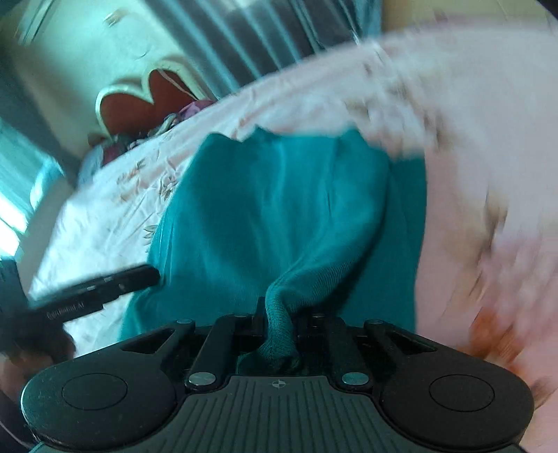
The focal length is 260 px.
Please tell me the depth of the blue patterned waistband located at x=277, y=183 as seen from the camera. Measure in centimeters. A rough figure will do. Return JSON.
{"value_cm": null}
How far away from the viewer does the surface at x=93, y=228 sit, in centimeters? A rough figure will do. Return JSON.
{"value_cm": 53}
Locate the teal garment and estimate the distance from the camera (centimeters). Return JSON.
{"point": [279, 209], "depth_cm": 22}
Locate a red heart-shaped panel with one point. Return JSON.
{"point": [146, 98]}
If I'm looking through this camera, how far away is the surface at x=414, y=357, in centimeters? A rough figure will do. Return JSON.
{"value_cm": 6}
